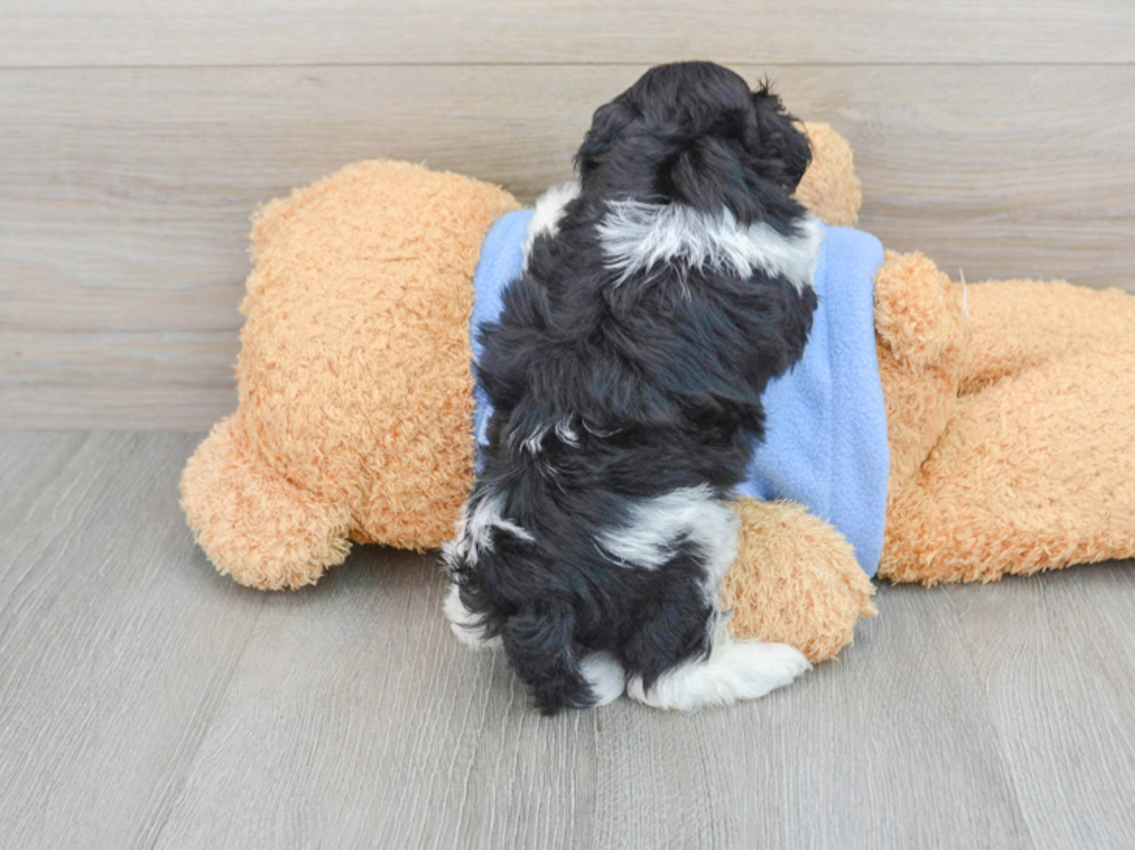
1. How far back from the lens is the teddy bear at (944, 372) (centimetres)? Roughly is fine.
About 74 cm.
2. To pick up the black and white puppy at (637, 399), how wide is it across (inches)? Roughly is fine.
About 5 in.
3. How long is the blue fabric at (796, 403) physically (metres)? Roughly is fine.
About 0.19 m.
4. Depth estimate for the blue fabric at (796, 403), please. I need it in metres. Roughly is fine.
About 0.72 m.
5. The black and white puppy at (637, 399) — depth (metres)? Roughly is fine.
About 0.65 m.
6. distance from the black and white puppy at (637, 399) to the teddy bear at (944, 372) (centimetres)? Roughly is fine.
About 16 cm.
